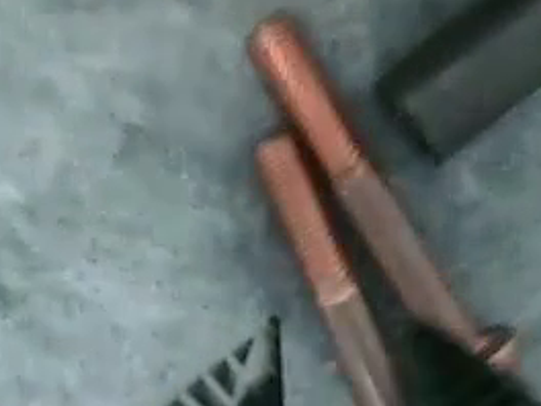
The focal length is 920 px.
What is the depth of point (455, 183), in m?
0.150
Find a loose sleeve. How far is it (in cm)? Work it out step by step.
Pixel: (484, 64)
Edge pixels: (451, 16), (519, 101)
Size in the image = √((519 − 451)² + (101 − 16)²) = 109 px
Physical size ≈ 1.7 cm
Distance from the camera = focal length × physical size ÷ size in the image = 920 × 1.7 ÷ 109 = 14.3 cm
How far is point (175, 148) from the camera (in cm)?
14.3
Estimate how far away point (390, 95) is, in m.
0.142
